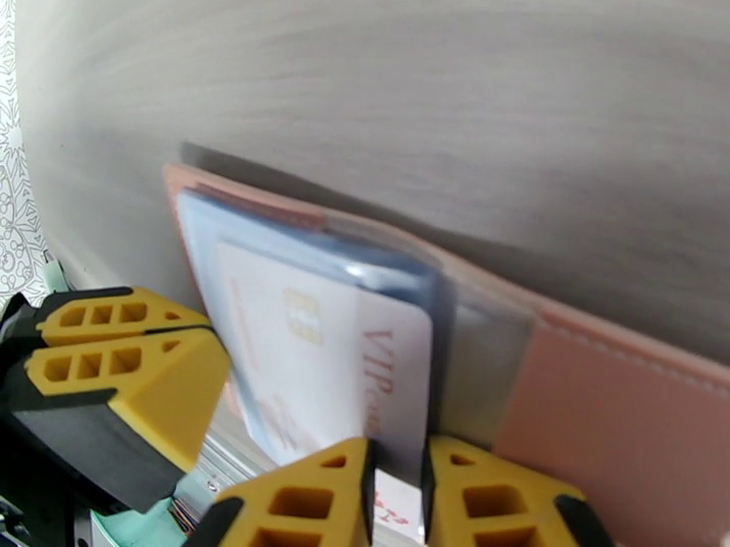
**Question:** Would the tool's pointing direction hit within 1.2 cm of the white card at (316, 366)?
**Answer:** no

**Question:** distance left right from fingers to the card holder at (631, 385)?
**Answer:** 3.3 cm to the right

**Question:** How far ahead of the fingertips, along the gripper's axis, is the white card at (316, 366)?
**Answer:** 1.0 cm

